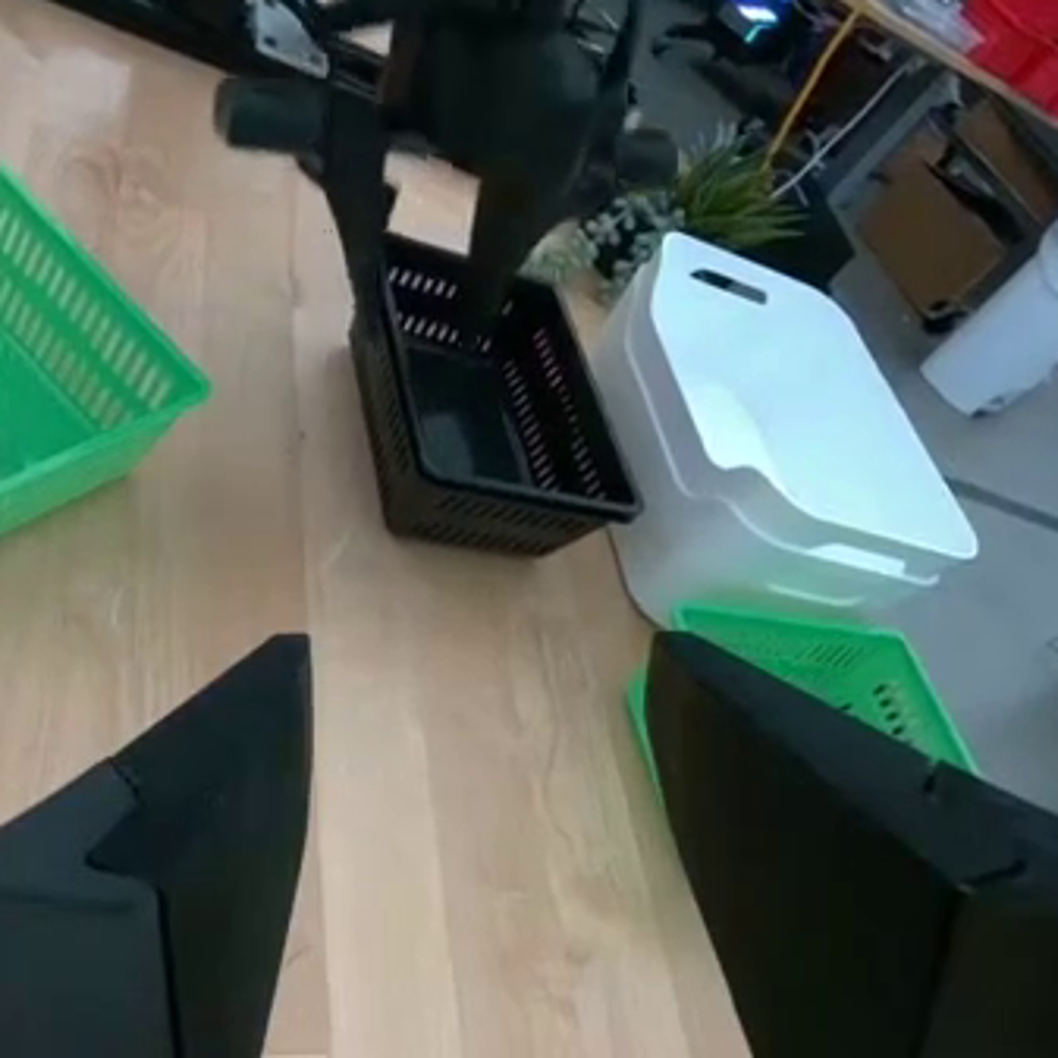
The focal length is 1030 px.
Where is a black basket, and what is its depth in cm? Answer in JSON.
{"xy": [519, 444], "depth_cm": 51.2}
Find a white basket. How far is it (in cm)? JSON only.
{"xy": [805, 519], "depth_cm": 42.2}
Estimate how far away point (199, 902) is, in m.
0.063
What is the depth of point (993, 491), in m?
2.812
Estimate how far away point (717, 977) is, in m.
0.377
